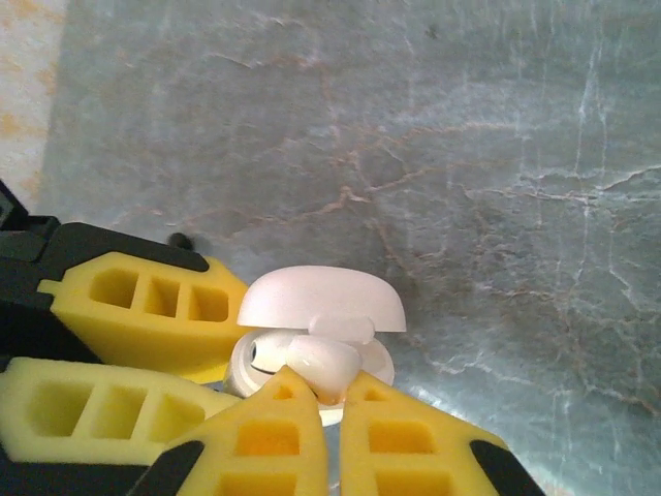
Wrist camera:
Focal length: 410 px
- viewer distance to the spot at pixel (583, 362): 11.1cm
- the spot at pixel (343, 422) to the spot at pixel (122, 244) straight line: 7.7cm
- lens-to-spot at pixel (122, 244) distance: 10.8cm
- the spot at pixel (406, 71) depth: 15.1cm
